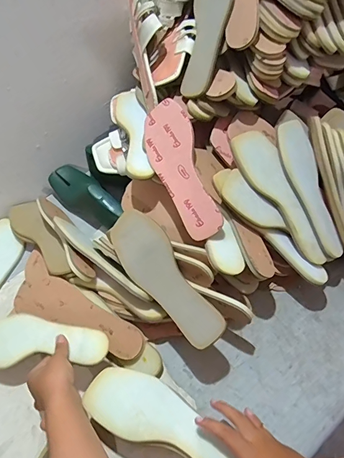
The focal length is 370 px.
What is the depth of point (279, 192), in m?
0.598
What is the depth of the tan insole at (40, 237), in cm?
71.0
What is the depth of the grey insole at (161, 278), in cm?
56.2
